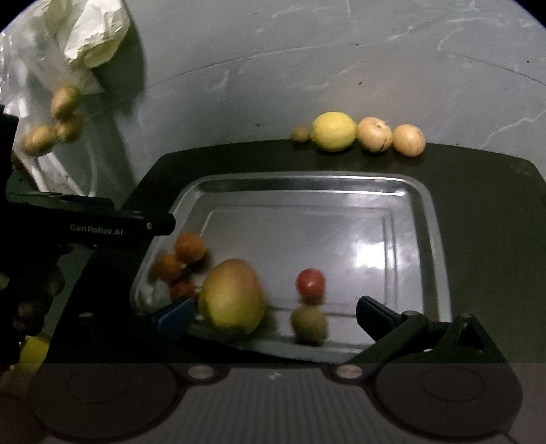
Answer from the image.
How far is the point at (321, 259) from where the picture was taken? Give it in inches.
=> 10.2 inches
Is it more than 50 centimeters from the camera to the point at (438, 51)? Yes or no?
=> No
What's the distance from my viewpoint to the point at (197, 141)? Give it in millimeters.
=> 401 millimeters
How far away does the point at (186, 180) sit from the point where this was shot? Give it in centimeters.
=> 36.9 centimeters
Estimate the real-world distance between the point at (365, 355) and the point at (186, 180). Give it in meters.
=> 0.367 meters
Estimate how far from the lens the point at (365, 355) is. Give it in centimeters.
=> 6.6 centimeters
